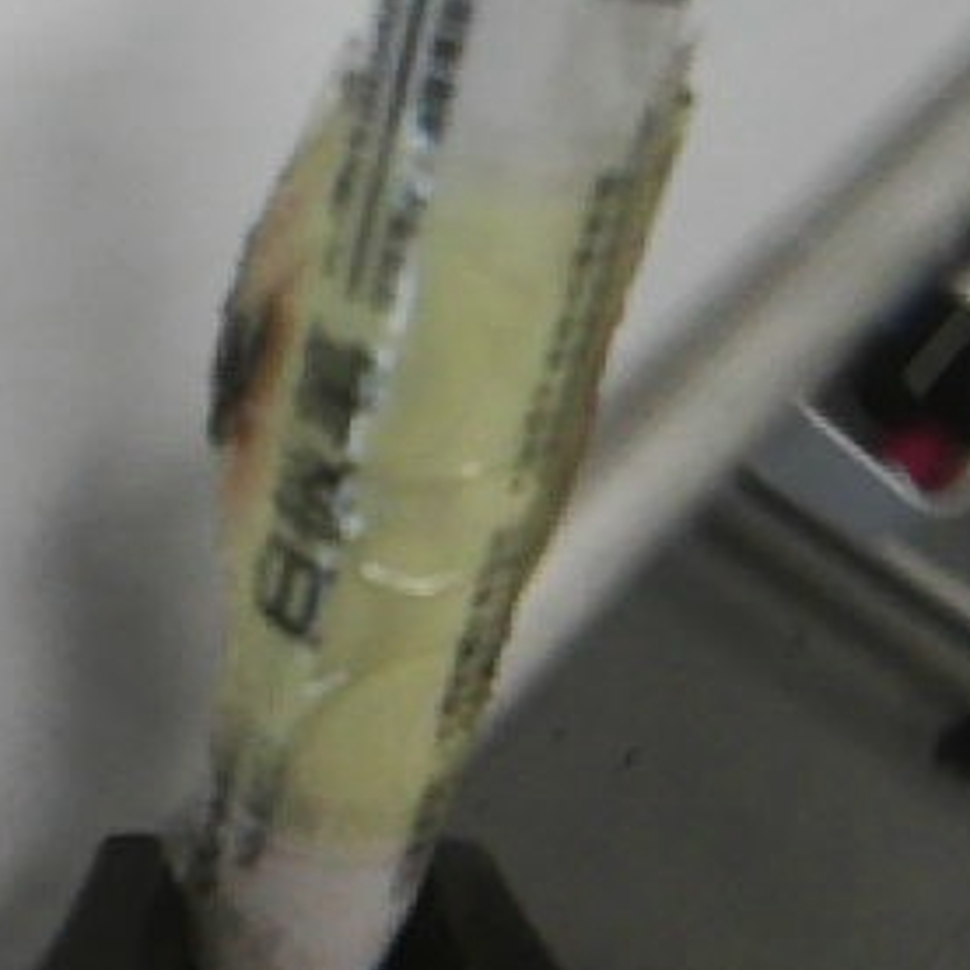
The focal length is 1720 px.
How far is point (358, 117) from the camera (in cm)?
7.9
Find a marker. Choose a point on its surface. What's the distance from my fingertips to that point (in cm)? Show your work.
Where the fingertips would meet: pixel (290, 968), depth ≈ 11.6 cm
Marker: pixel (435, 407), depth ≈ 8.2 cm
Ahead = object depth - fingertip depth = 8.2 - 11.6 = -3.4 cm
Right of the fingertips ≈ 0.7 cm
Down from the fingertips ≈ -3.6 cm
Straight-line distance = √(ahead² + right² + down²) = √((-3.4)² + 0.7² + (-3.6)²) = 5.0 cm
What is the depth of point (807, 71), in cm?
19.7
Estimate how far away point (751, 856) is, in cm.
104.9
